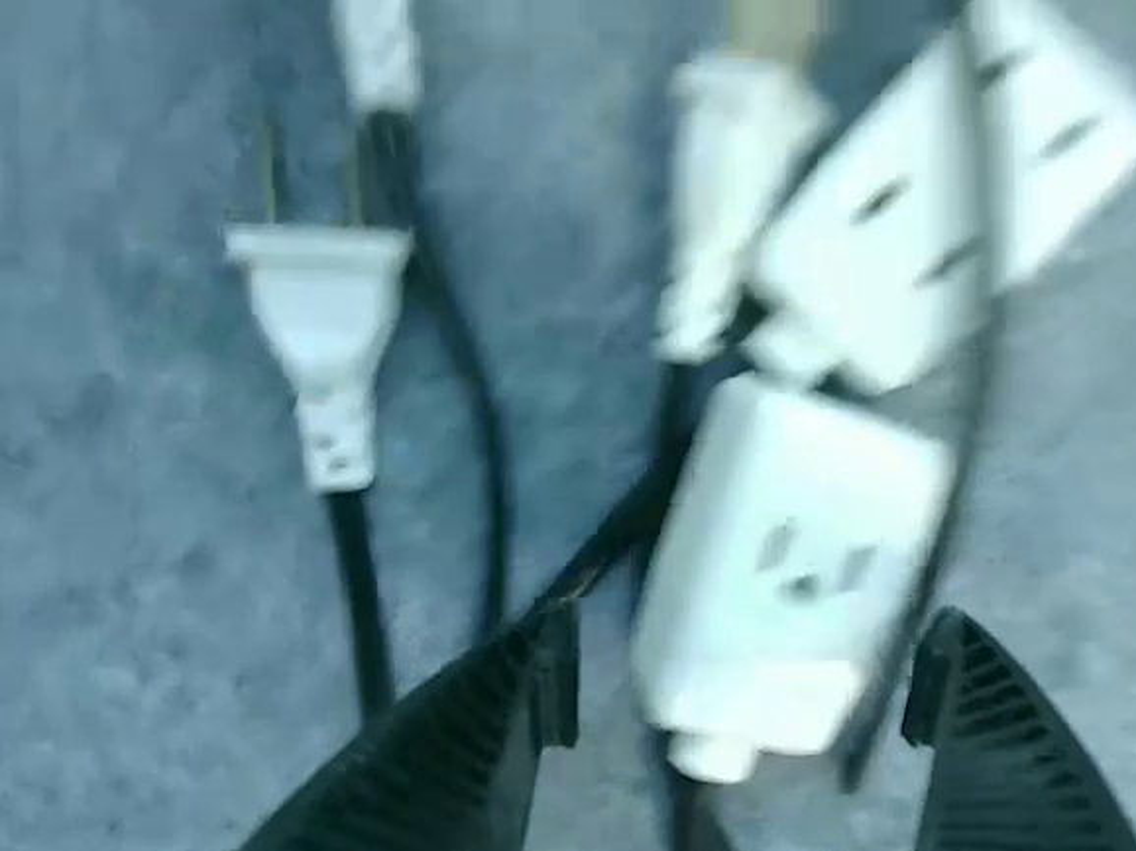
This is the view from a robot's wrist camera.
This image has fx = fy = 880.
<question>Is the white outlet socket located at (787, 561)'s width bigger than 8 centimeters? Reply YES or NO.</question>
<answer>NO.</answer>
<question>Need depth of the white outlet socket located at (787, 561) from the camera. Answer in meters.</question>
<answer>0.114 meters.</answer>
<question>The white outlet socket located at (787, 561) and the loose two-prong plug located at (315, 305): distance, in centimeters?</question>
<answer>7.4 centimeters.</answer>
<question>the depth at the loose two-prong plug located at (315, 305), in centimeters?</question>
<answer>12.4 centimeters.</answer>
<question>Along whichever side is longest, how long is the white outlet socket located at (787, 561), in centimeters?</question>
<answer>5.6 centimeters.</answer>
